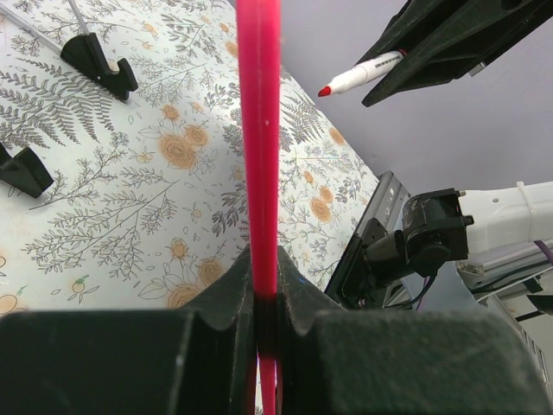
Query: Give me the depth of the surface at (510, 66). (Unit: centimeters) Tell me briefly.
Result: The surface at (510, 66) sits about 54.3 centimeters away.
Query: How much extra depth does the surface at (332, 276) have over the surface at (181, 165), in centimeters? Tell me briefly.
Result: 7.7 centimeters, approximately.
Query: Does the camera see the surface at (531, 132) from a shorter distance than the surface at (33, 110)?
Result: No.
